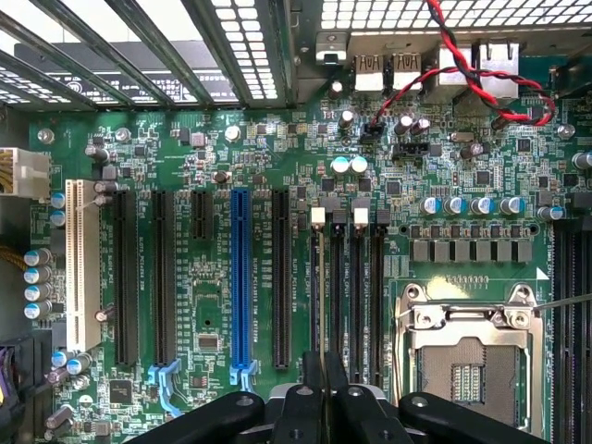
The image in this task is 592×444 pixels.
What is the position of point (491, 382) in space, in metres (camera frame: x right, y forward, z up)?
(0.101, 0.186, -0.081)

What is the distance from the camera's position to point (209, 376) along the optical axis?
0.632ft

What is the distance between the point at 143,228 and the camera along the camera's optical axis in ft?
0.64

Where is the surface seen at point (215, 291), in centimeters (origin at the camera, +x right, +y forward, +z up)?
(-4.2, 19.3, -3.5)

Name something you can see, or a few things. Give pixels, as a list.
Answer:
- ram (321, 311)

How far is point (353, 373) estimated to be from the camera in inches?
7.41

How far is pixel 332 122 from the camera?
190 mm

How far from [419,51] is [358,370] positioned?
0.16m

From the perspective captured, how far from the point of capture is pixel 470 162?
7.39 inches

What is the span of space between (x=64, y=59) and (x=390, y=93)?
0.465 feet

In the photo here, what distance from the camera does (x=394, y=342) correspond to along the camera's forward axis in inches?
7.41

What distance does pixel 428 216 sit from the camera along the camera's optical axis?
0.19m

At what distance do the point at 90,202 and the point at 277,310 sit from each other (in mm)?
110

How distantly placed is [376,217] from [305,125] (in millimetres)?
62

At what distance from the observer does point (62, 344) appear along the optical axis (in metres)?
0.19
